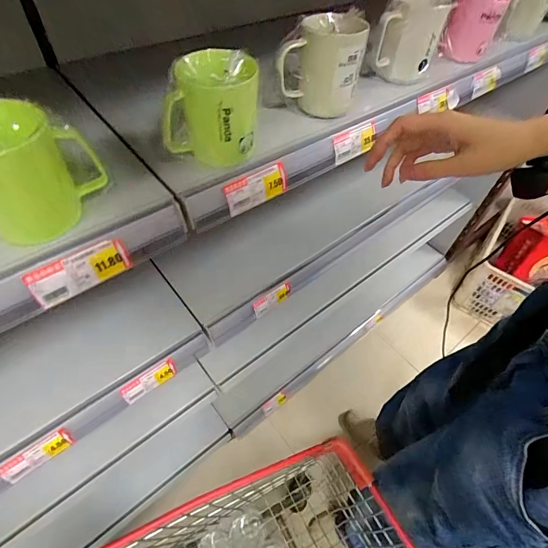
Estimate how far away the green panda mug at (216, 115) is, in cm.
38.7
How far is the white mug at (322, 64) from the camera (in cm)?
47.0
